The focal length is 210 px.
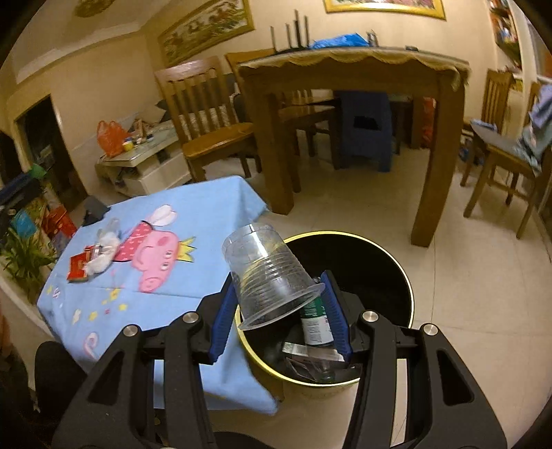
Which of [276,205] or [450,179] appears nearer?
[450,179]

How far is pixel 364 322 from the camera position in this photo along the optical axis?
0.070 meters

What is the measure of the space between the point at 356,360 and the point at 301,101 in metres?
1.834

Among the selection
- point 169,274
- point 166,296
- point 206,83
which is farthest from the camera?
point 206,83

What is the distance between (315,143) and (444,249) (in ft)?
4.569

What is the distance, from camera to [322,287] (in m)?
0.103

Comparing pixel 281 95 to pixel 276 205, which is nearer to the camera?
pixel 276 205

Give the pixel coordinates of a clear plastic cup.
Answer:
[267,273]

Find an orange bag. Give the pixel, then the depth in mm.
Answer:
(110,138), 1462 mm

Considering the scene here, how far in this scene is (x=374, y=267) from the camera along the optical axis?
306 mm

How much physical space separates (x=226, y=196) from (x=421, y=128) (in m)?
1.806

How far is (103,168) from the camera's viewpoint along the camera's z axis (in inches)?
82.97

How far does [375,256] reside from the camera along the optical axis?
0.985ft

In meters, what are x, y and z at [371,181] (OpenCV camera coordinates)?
(0.584, -0.256, 1.243)

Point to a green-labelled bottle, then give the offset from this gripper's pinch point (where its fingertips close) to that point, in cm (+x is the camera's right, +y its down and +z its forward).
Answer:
(314, 323), offset (6.1, 14.3, 21.2)

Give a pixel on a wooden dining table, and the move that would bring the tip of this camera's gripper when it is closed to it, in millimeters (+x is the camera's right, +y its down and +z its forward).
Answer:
(348,69), offset (216, -512, 382)

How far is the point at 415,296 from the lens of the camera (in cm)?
64.0

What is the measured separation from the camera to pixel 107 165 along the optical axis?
1566 mm

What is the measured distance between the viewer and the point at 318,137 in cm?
192.9

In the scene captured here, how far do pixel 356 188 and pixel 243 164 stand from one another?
776 millimetres

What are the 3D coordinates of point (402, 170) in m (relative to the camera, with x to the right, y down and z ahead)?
(0.872, -0.368, 1.297)
